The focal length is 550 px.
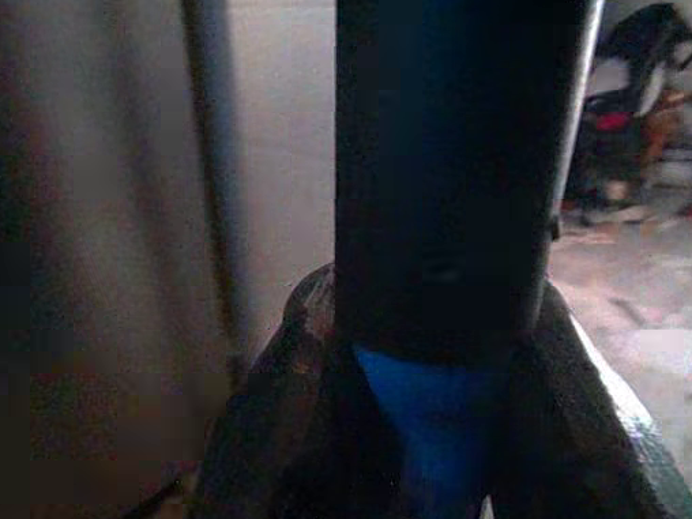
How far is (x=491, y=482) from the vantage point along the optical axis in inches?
2.92

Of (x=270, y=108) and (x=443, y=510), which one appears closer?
(x=443, y=510)

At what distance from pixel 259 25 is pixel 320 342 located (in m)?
0.912

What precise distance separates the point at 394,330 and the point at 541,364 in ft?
0.058

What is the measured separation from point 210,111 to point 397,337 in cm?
101.4

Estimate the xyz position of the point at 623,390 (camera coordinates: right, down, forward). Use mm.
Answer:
(32, 15, 63)

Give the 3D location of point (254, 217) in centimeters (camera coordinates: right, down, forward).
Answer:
(-17.1, -7.9, 105.3)

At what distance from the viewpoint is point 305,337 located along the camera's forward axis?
70 mm

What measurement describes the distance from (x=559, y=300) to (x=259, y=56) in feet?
3.006

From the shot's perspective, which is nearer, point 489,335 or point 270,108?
point 489,335

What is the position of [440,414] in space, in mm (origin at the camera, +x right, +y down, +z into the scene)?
(12, 19, 67)

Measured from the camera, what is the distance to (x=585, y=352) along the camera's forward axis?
6.5cm

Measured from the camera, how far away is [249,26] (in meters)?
0.903

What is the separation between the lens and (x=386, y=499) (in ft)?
0.241

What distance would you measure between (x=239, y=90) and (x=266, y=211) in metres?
0.215

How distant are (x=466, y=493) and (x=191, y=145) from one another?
3.195ft

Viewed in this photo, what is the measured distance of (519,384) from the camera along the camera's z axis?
6.6 cm

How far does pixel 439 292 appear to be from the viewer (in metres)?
0.060

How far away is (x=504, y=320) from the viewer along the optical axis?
62 mm

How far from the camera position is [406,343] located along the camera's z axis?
0.064 meters
